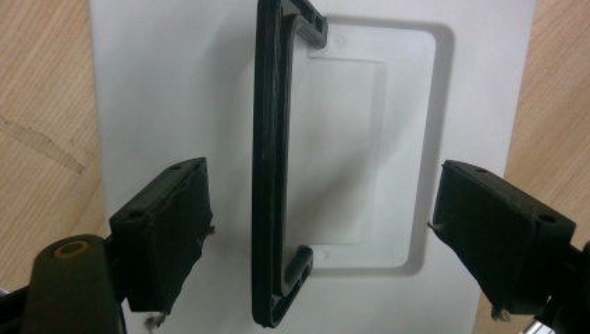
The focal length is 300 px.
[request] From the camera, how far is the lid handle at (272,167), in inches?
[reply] 3.3
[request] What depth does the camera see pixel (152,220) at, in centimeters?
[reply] 6.7
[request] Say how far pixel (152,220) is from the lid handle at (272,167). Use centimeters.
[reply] 3.3
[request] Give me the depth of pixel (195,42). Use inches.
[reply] 4.6
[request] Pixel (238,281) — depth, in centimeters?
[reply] 14.1
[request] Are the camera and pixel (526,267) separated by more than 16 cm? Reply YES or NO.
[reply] NO
